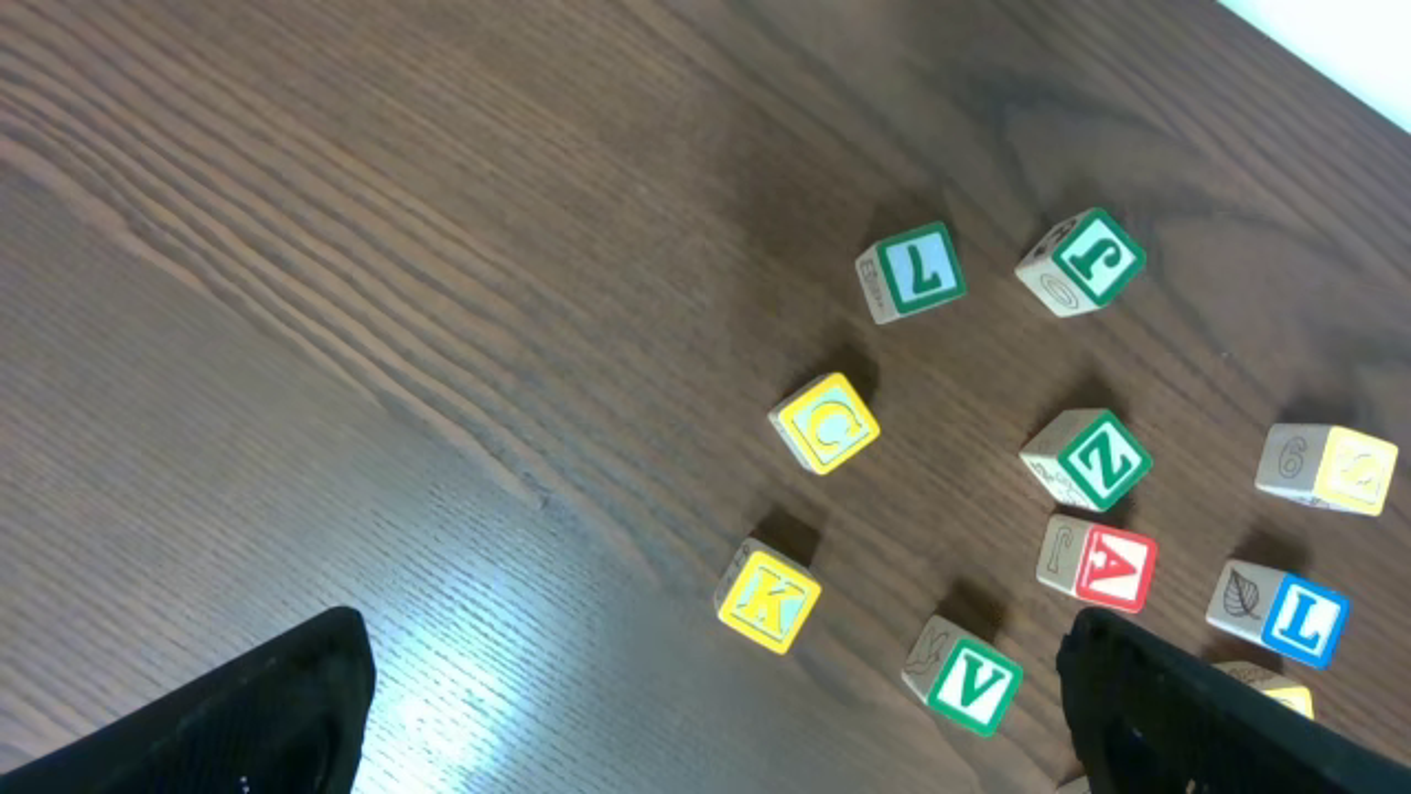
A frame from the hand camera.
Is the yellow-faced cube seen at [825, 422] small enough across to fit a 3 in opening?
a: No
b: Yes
b
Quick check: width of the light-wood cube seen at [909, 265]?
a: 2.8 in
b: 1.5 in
b
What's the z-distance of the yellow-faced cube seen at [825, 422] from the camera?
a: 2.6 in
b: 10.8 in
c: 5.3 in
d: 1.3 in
b
